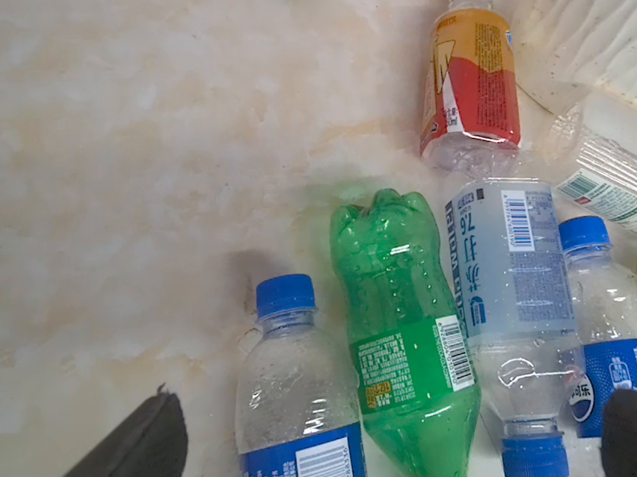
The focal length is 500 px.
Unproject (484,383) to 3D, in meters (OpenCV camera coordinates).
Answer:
(0.085, 0.067, 0.258)

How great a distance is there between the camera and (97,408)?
0.938 ft

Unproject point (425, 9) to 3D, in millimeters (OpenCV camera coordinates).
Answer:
(84, -168, 363)

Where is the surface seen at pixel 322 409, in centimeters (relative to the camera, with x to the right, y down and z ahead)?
(0.4, 6.9, 24.1)

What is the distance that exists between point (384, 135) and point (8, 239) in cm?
22.3

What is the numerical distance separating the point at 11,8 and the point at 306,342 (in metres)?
0.283

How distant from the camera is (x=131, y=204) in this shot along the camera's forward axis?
311mm

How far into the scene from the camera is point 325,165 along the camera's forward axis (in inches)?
12.79

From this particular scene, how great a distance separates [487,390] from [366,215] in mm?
103

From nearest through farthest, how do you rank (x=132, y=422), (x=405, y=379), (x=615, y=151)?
1. (x=132, y=422)
2. (x=405, y=379)
3. (x=615, y=151)

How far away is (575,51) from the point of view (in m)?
0.284

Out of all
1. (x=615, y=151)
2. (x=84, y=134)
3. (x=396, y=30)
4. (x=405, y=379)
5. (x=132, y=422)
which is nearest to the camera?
(x=132, y=422)

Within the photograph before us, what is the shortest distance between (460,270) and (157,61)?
0.232 metres

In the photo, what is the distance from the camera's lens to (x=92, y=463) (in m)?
0.092

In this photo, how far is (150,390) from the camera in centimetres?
28.9

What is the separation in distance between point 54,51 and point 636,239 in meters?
0.405

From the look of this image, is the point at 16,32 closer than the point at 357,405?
No

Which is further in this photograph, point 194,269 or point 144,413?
point 194,269

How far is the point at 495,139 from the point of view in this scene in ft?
0.909

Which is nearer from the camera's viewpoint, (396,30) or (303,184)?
(303,184)

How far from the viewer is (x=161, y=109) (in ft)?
1.073

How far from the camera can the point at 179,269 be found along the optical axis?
0.998 ft

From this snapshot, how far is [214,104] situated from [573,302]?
0.802 ft
